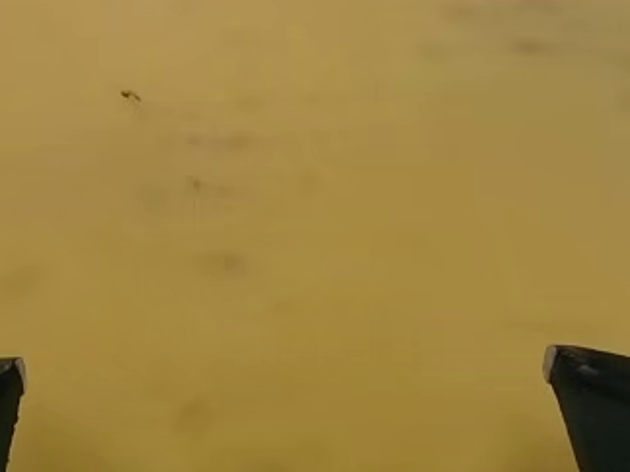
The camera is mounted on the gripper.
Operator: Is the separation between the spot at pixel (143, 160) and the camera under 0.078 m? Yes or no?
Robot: No.
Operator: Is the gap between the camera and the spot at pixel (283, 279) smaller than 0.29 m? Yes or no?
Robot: Yes.
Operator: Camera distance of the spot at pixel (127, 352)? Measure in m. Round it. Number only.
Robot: 0.11
